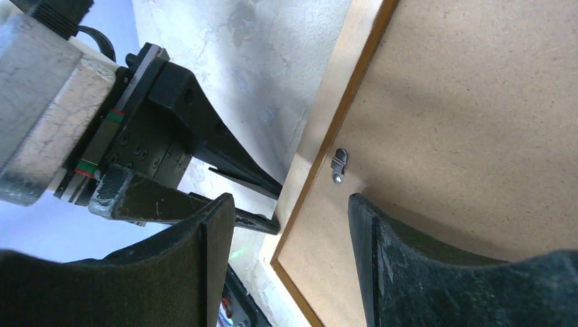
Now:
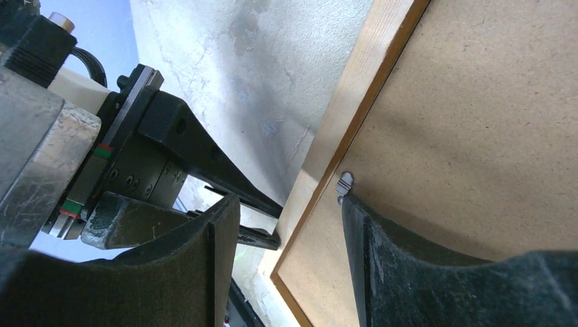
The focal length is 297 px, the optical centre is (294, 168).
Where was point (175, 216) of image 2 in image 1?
[177, 194]
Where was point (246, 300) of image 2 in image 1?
[248, 293]
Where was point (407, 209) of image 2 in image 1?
[398, 179]
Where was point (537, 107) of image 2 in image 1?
[512, 65]
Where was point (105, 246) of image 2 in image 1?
[112, 216]
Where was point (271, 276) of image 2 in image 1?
[271, 263]
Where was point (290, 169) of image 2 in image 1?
[287, 155]
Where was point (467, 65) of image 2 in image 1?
[447, 31]
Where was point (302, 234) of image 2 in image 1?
[300, 216]
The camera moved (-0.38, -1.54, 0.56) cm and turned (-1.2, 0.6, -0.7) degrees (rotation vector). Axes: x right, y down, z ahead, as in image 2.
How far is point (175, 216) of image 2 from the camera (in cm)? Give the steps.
Same point in image 1: (177, 194)
Lens distortion: small
Corrected for the turn = (177, 194) rotated by (1.2, -0.6, 0.7) degrees = (173, 186)
Shift in y = 186 − 216 = -30 px
Pixels from centre = 186 − 168 = 18 px
Depth = (focal length × move down − pixels from centre × move ahead) ÷ shift = (297 × (-1.54) − 18 × 0.56) ÷ (-30) = (-457.38 − 10.08) ÷ (-30) = -467.46 ÷ (-30) = 15.6 cm
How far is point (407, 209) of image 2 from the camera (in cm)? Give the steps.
Same point in image 1: (398, 179)
Lens distortion: small
Corrected for the turn = (398, 179) rotated by (1.2, -0.6, 0.7) degrees = (394, 174)
Shift in y = 174 − 209 = -35 px
Pixels from centre = 174 − 168 = 6 px
Depth = (focal length × move down − pixels from centre × move ahead) ÷ shift = (297 × (-1.54) − 6 × 0.56) ÷ (-35) = (-457.38 − 3.36) ÷ (-35) = -460.74 ÷ (-35) = 13.2 cm
